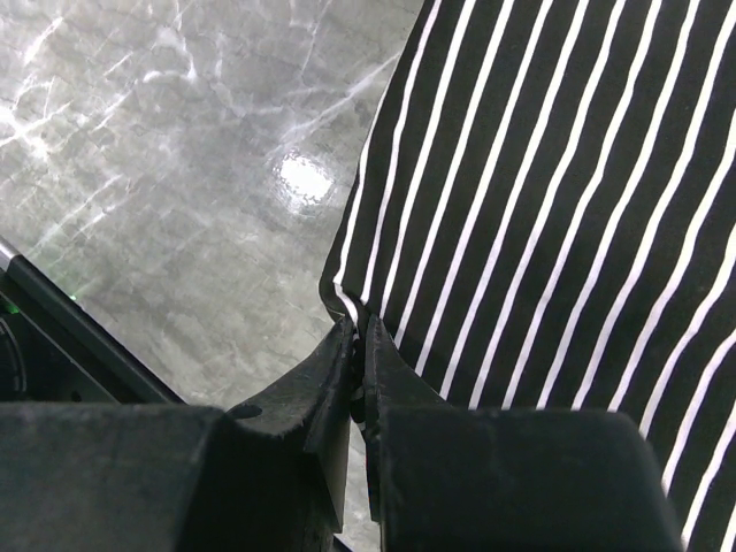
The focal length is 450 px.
does the spot at (259, 191) sit further than 9 centimetres away from the lens -> Yep
Which is at a greater distance from the camera, the spot at (666, 426) or the spot at (148, 89)? -> The spot at (148, 89)
Who's farther from the camera here, the spot at (153, 190) or the spot at (481, 78)? -> The spot at (153, 190)
